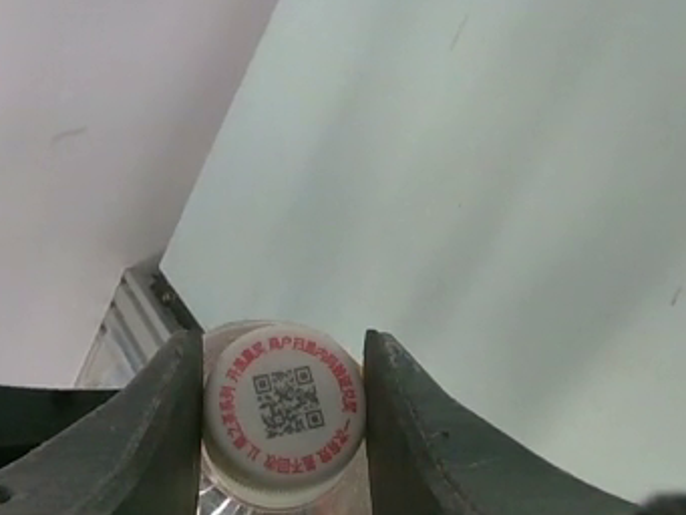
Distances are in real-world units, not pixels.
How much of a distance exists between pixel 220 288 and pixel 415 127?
0.807ft

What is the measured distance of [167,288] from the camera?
0.785m

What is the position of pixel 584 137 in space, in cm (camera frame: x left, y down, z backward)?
(-13.4, -6.7, -44.6)

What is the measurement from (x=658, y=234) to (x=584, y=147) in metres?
0.070

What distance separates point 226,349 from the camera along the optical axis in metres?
0.132

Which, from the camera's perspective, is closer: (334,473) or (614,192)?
(334,473)

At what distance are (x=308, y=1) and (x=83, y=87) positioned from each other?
227 millimetres

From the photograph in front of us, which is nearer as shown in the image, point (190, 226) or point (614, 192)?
point (614, 192)

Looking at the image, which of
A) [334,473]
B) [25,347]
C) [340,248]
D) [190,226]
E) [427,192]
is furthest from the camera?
[25,347]

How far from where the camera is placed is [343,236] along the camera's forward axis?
0.584 meters

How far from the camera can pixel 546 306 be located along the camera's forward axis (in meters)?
0.442

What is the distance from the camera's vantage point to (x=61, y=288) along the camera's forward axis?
814 millimetres

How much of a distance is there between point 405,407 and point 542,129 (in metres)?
0.392

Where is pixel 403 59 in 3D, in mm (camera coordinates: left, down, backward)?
(-43, -144, -575)

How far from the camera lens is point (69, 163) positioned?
2.472 feet

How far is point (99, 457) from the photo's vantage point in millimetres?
85

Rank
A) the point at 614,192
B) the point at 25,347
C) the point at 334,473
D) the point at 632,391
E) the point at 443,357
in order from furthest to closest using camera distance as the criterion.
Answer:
the point at 25,347, the point at 443,357, the point at 614,192, the point at 632,391, the point at 334,473

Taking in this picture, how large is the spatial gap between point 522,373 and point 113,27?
0.496 metres

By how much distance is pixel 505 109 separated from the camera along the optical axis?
0.494 m

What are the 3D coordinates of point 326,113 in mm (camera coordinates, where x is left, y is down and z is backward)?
(14, -115, -633)

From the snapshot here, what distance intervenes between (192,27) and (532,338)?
18.85 inches

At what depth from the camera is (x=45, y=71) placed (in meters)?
0.700

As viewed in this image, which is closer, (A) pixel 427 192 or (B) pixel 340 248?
(A) pixel 427 192
